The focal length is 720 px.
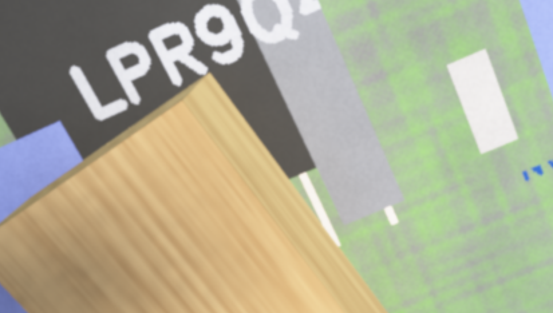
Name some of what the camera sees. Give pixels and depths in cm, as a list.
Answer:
- block (197,281): 14.0 cm

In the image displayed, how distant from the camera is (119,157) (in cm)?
13.4

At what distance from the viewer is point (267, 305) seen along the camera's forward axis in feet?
0.46

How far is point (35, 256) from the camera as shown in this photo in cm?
14.1

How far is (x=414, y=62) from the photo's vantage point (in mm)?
153

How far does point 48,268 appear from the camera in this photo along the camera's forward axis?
0.14 meters
